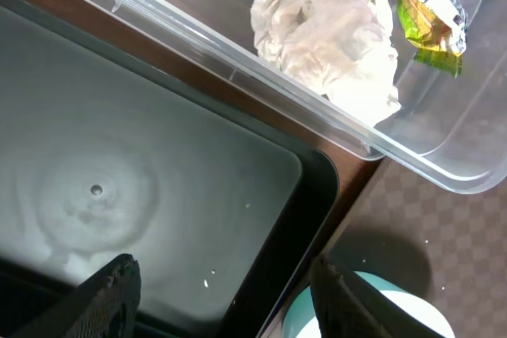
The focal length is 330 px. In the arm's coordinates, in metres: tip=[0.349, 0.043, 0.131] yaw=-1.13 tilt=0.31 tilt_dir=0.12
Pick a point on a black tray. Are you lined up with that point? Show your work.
Black tray: at (99, 175)
Going straight down, the gripper lands at: (201, 169)
Gap right in the image ≈ -0.071 m
Gap up in the image ≈ -0.004 m
Image right, in the arm's axes = (cos(yaw), sin(yaw)) = (cos(-1.13), sin(-1.13)) = (0.427, -0.904)
Image up, in the arm's axes = (-sin(yaw), cos(yaw)) = (0.904, 0.427)
Move = gap right × image right + gap up × image up = -0.071 × (0.427, -0.904) + (-0.004) × (0.904, 0.427) = (-0.034, 0.062) m
Goal = tip + move = (0.349, 0.043) + (-0.034, 0.062) = (0.315, 0.105) m
Length of the move = √((-0.034)² + 0.062²) = 0.071 m
Lined up (within 0.02 m)? 0.071 ≥ 0.02, so no
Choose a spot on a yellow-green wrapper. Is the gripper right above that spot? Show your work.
Yellow-green wrapper: at (426, 20)
Going straight down, the gripper lands at: (201, 169)
Gap right in the image ≈ 0.127 m
Gap up in the image ≈ 0.095 m
Image right, in the arm's axes = (cos(yaw), sin(yaw)) = (cos(-1.13), sin(-1.13)) = (0.427, -0.904)
Image up, in the arm's axes = (-sin(yaw), cos(yaw)) = (0.904, 0.427)
Move = gap right × image right + gap up × image up = 0.127 × (0.427, -0.904) + 0.095 × (0.904, 0.427) = (0.140, -0.074) m
Goal = tip + move = (0.349, 0.043) + (0.140, -0.074) = (0.489, -0.031) m
Length of the move = √(0.140² + (-0.074)²) = 0.158 m
Lined up (within 0.02 m)? 0.158 ≥ 0.02, so no
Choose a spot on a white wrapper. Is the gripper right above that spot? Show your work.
White wrapper: at (328, 34)
Going straight down, the gripper lands at: (201, 169)
Gap right in the image ≈ 0.062 m
Gap up in the image ≈ 0.081 m
Image right, in the arm's axes = (cos(yaw), sin(yaw)) = (cos(-1.13), sin(-1.13)) = (0.427, -0.904)
Image up, in the arm's axes = (-sin(yaw), cos(yaw)) = (0.904, 0.427)
Move = gap right × image right + gap up × image up = 0.062 × (0.427, -0.904) + 0.081 × (0.904, 0.427) = (0.100, -0.021) m
Goal = tip + move = (0.349, 0.043) + (0.100, -0.021) = (0.449, 0.022) m
Length of the move = √(0.100² + (-0.021)²) = 0.102 m
Lined up (within 0.02 m)? 0.102 ≥ 0.02, so no
